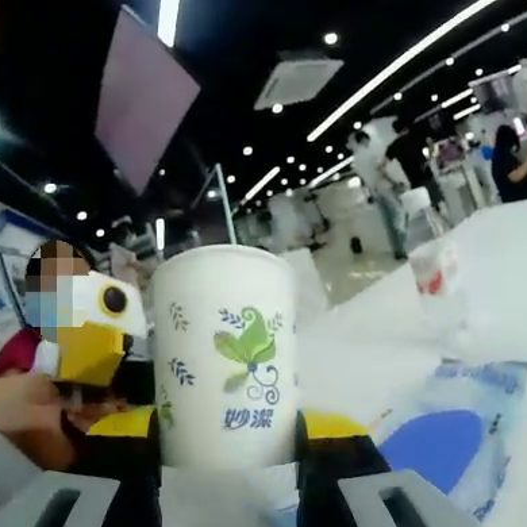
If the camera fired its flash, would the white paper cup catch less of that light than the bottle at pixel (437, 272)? no
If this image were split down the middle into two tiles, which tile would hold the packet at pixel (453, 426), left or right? right
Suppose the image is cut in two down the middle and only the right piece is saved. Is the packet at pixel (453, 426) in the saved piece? yes
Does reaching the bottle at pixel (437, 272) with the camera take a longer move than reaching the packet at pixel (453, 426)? yes
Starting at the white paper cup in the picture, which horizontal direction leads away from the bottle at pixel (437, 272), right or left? left
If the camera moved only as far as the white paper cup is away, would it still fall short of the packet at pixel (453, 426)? yes
